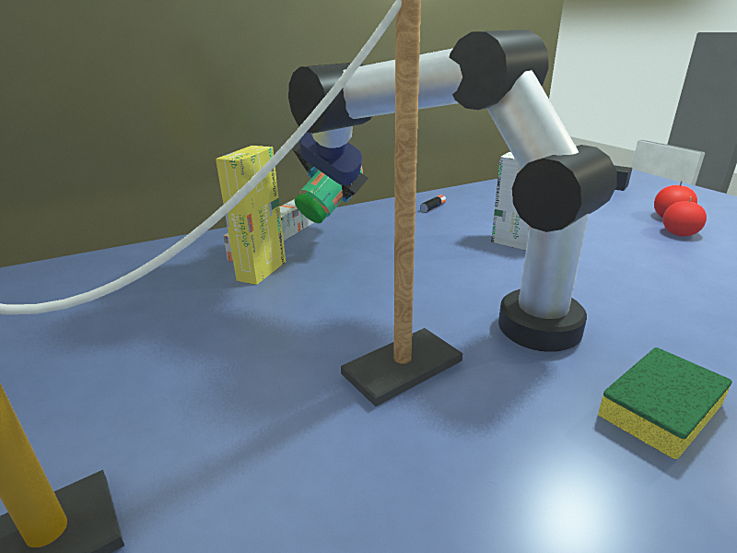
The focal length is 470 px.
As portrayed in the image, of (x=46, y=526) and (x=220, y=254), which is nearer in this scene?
(x=46, y=526)

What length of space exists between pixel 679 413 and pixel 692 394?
35mm

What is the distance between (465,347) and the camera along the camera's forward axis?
573 millimetres

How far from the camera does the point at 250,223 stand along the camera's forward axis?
681 mm

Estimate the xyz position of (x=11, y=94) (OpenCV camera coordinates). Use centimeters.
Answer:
(-66.8, -34.1, 88.6)

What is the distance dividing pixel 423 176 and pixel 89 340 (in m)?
0.993

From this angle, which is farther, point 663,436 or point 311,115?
point 663,436

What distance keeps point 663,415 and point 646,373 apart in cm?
5.9

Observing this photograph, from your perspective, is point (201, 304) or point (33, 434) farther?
point (201, 304)

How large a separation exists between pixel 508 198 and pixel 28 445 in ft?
2.324

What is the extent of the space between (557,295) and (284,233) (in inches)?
19.79

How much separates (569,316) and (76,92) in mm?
979

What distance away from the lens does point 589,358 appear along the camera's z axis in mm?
549

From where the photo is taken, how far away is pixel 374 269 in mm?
761

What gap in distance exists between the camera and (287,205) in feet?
2.973

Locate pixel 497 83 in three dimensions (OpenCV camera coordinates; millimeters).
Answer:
(133, -199, 488)

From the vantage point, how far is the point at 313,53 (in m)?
1.095

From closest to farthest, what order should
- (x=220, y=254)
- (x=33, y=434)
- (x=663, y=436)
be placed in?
(x=663, y=436) < (x=33, y=434) < (x=220, y=254)

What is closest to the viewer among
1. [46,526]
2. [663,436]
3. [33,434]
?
[46,526]

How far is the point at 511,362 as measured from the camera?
0.545 m

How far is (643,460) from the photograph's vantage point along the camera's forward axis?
16.53 inches

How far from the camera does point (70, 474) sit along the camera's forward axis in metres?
0.420

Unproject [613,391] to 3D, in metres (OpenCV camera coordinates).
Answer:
(0.234, 0.110, 0.454)
